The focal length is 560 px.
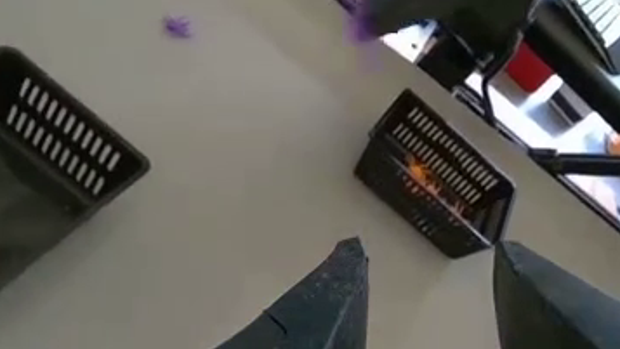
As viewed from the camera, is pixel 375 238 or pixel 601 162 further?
pixel 601 162

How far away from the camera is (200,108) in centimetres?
46.8

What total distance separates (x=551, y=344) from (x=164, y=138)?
1.275 ft

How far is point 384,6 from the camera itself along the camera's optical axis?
25.5cm

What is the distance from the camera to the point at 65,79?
416 millimetres

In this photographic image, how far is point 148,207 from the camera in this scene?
1.280 feet

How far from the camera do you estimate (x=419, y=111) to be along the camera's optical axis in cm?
56.0

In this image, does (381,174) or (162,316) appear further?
(381,174)

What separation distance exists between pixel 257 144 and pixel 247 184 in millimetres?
45

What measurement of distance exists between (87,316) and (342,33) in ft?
1.423

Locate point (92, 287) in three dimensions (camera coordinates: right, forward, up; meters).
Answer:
(-0.125, 0.340, -0.066)

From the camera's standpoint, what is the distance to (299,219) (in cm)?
45.3

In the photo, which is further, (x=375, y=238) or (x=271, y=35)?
(x=271, y=35)

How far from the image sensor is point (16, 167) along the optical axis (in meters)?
0.356

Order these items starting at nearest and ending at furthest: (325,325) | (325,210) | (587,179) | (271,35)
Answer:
(325,325) < (325,210) < (271,35) < (587,179)

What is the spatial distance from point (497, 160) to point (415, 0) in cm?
43.2

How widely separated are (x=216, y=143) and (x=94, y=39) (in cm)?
12.3

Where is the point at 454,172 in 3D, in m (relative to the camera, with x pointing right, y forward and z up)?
(0.148, 0.565, 0.002)

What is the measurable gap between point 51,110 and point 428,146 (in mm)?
351

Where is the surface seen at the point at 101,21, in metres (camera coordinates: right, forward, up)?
(-0.166, 0.467, 0.123)

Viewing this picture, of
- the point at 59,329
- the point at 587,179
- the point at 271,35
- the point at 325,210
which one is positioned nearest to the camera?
the point at 59,329

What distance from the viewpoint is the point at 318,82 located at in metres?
0.571

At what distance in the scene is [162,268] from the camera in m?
0.370
